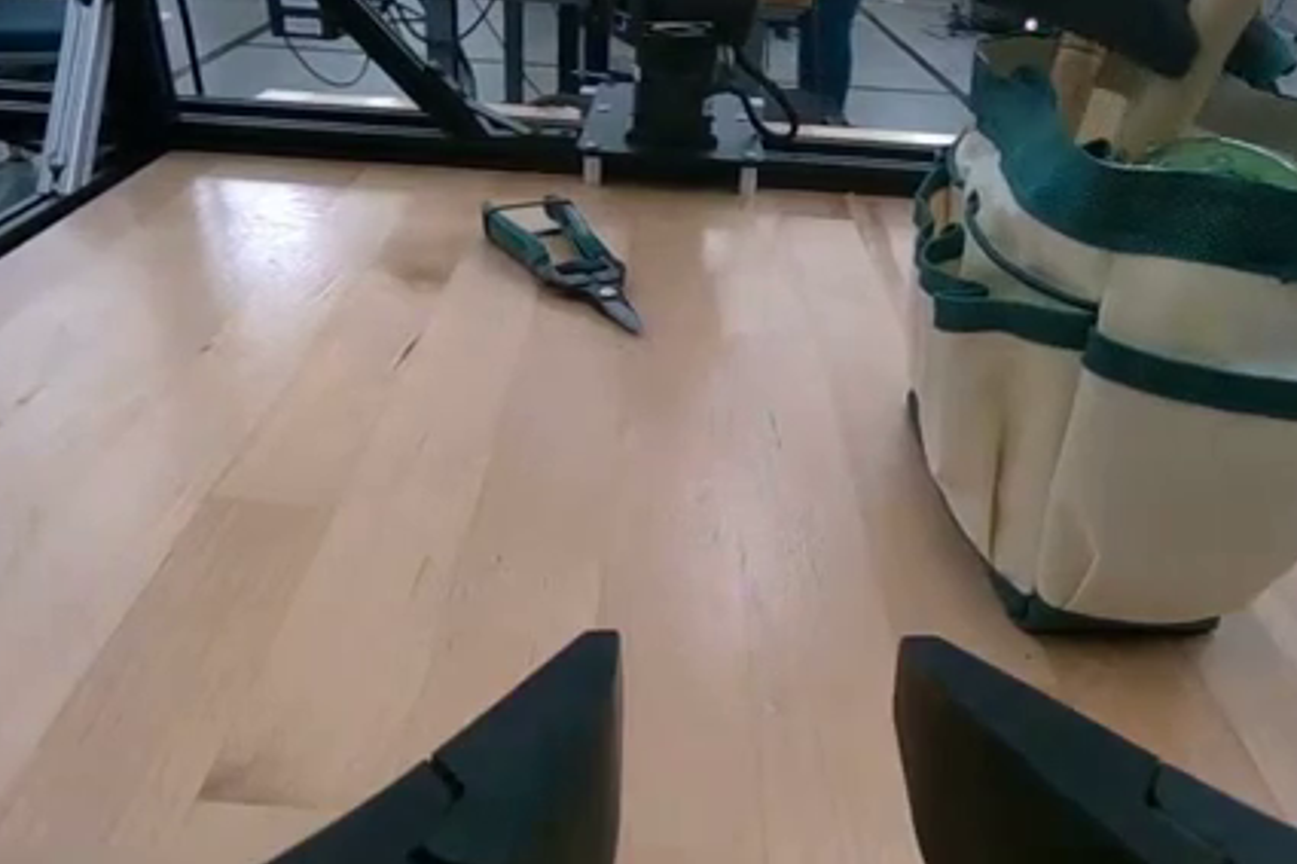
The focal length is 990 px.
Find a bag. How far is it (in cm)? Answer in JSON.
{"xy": [1167, 373], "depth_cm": 24.6}
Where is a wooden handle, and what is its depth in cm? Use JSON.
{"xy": [1216, 16], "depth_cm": 28.1}
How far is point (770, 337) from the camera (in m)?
0.491
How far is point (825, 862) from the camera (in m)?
0.242
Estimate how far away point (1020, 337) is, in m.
0.276
